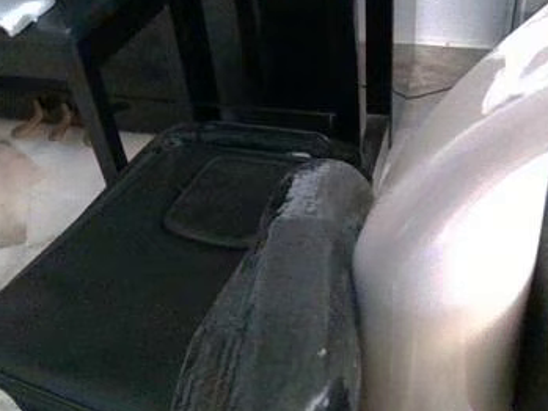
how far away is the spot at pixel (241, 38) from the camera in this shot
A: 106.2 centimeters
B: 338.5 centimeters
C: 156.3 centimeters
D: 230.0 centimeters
A
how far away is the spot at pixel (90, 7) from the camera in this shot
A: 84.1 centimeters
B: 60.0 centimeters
A
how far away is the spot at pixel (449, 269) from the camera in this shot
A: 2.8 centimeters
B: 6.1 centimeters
B
